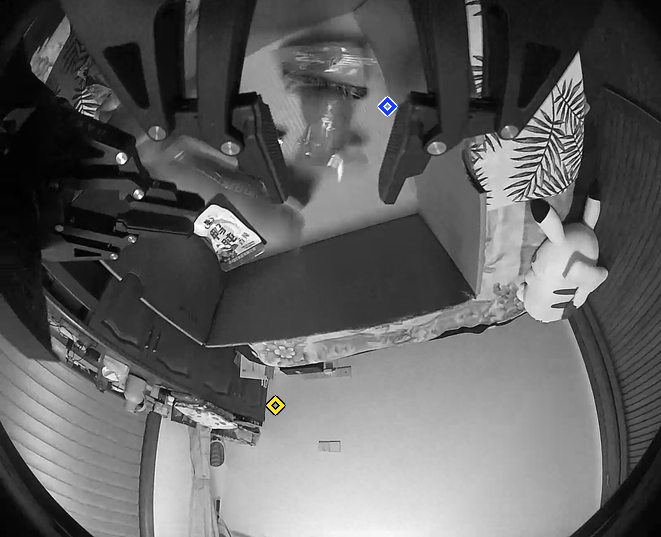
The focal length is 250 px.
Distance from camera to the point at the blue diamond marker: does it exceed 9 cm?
yes
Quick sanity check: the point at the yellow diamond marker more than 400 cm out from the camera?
no
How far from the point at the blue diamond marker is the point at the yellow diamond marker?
In the real scene, the point at the yellow diamond marker and the point at the blue diamond marker are separated by 223.1 cm, point to point.
